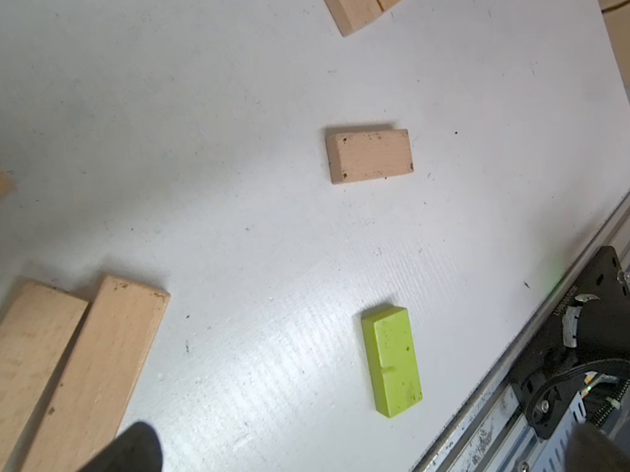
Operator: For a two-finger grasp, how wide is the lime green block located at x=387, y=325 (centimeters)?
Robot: 3.2 cm
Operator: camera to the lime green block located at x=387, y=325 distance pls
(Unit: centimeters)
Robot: 26.3 cm
